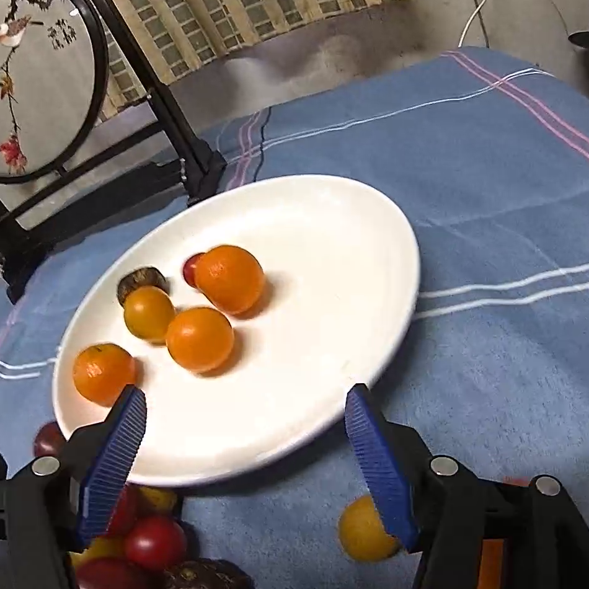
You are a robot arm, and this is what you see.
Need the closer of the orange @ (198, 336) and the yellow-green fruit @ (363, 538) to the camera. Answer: the yellow-green fruit
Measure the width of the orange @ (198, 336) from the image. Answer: 39 millimeters
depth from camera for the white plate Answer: 252 millimeters
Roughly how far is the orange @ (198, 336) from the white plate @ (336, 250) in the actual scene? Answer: 110 millimeters
